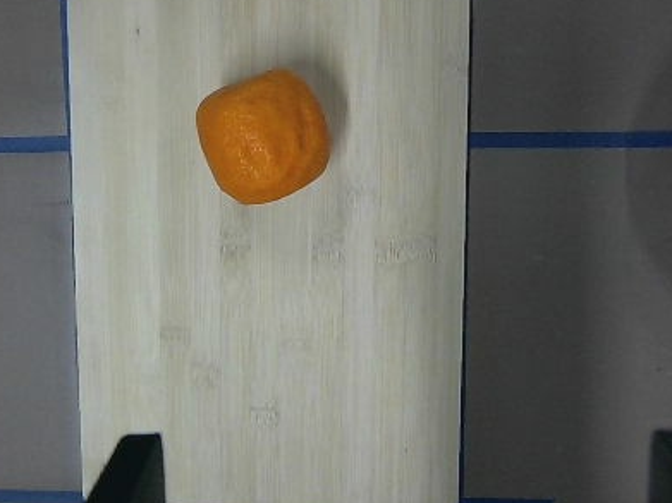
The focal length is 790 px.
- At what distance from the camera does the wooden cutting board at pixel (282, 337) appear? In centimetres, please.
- About 49.5 centimetres from the camera.
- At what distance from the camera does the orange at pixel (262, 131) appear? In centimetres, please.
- About 42.1 centimetres from the camera.
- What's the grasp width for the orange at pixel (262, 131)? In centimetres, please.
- Best guess: 6.8 centimetres.
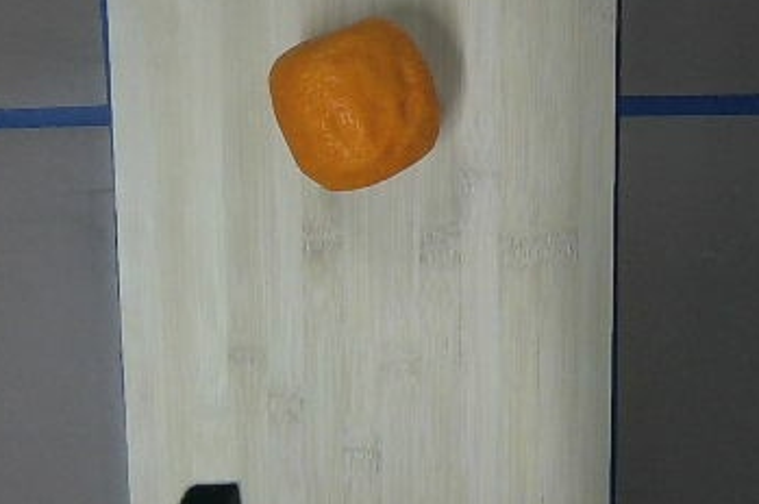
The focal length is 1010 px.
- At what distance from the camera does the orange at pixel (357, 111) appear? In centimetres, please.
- About 41.9 centimetres from the camera.
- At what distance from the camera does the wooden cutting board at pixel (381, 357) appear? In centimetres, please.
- About 49.3 centimetres from the camera.
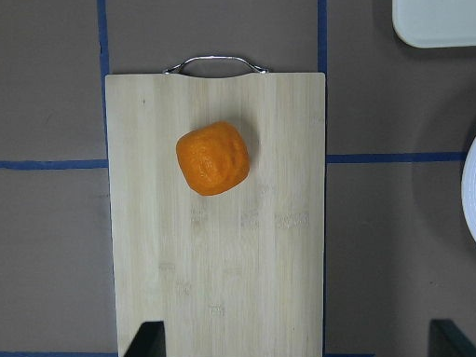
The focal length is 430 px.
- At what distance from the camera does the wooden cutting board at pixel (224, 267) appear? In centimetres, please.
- About 49.2 centimetres from the camera.
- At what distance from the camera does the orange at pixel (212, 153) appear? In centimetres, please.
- About 41.8 centimetres from the camera.
